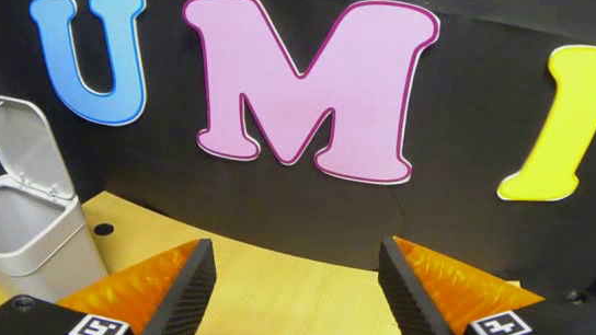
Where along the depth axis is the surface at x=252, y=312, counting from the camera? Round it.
67 centimetres
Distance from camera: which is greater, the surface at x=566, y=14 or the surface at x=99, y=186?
the surface at x=99, y=186
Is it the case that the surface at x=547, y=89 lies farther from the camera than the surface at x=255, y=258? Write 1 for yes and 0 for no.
0
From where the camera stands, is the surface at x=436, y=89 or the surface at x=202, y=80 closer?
the surface at x=436, y=89
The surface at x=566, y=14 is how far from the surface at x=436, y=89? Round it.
23 centimetres
